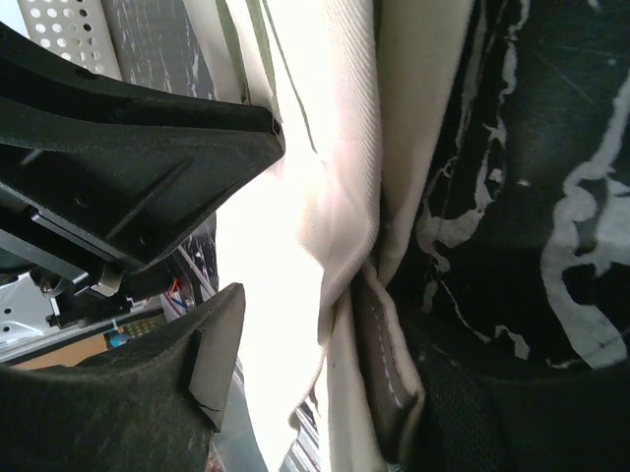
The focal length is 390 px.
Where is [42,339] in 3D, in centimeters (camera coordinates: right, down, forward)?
(-50.5, 18.5, 70.7)

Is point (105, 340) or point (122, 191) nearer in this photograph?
point (122, 191)

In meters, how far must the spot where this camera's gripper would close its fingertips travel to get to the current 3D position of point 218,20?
0.118

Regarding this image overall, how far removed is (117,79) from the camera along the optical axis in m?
0.477

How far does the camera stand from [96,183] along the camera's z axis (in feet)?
0.477

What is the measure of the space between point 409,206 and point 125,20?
0.406 m

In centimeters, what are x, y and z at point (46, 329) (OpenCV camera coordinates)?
(-29.4, 9.8, 41.7)

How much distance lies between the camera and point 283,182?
170 millimetres

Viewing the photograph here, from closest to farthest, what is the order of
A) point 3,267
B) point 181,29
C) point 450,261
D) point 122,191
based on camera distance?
point 450,261
point 122,191
point 3,267
point 181,29

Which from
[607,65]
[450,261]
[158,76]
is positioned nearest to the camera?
[607,65]

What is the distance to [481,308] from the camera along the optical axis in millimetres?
111

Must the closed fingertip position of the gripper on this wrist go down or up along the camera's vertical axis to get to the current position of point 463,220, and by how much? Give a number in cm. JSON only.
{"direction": "up", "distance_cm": 2.5}

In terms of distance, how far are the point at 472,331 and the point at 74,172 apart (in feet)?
0.484

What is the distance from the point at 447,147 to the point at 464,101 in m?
0.013

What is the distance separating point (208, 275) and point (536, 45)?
0.363m

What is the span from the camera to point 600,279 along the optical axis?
0.082 meters

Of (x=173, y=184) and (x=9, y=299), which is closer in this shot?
(x=173, y=184)

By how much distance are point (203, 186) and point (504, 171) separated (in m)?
0.116

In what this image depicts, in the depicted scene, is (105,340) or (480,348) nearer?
(480,348)

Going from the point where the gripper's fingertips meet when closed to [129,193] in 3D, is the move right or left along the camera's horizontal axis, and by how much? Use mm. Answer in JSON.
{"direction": "left", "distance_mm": 72}

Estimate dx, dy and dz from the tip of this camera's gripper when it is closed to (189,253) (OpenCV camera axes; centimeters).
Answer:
(-14.1, -0.5, 29.1)

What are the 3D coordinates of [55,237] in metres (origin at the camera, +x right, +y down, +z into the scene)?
(-0.102, -0.001, 0.150)

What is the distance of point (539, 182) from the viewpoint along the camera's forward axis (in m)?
0.087

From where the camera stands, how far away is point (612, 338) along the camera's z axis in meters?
0.083

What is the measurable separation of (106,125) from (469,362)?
13.8cm

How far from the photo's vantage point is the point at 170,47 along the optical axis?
28.6 centimetres

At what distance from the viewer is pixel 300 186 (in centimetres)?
15.5
